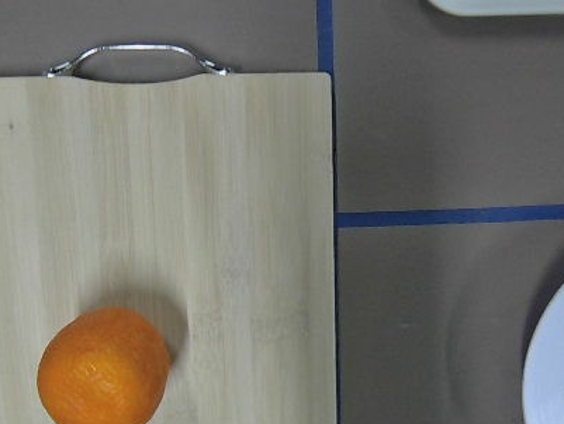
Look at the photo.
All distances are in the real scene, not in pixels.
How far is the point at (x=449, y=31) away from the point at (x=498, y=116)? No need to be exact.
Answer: 6cm
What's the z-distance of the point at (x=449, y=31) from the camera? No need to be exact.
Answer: 38cm
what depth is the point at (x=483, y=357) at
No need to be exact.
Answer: 41cm
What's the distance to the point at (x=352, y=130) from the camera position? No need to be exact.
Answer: 39cm
